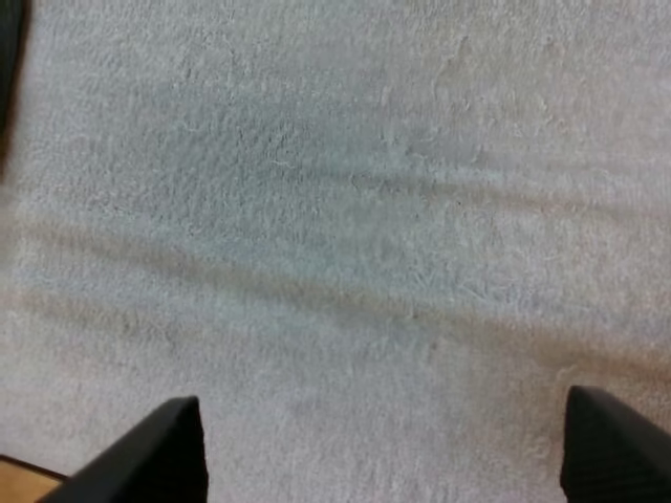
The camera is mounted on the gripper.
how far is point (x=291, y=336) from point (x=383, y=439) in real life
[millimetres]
77 mm
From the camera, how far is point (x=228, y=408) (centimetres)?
37.6 cm
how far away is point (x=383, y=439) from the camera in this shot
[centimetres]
34.1 cm
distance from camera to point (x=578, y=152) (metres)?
0.324 m
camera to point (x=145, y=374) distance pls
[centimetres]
39.9 cm
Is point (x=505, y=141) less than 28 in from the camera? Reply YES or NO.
YES
